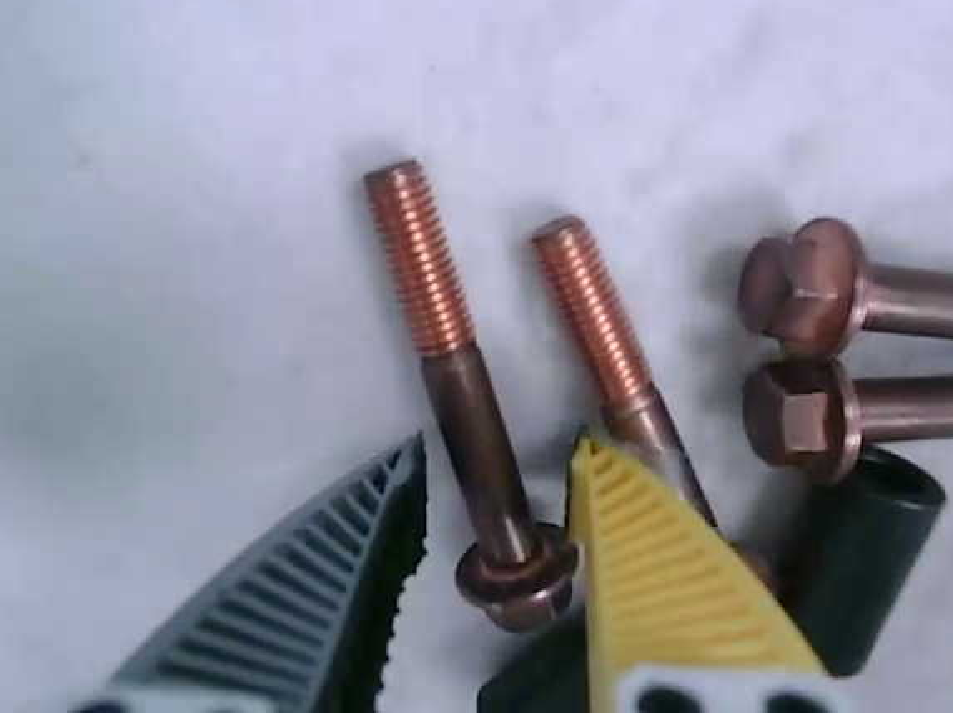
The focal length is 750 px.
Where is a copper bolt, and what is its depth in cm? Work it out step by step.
Position in the image: (451, 366)
Endpoints: (364, 189), (539, 625)
Apparent size = √((539 - 364)² + (625 - 189)²) = 470 px
Actual size ≈ 7.9 cm
Depth = focal length × actual size / apparent size = 750 × 7.9 / 470 = 12.6 cm
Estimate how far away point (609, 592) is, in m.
0.094
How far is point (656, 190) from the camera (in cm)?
12.2
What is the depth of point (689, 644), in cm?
8.6
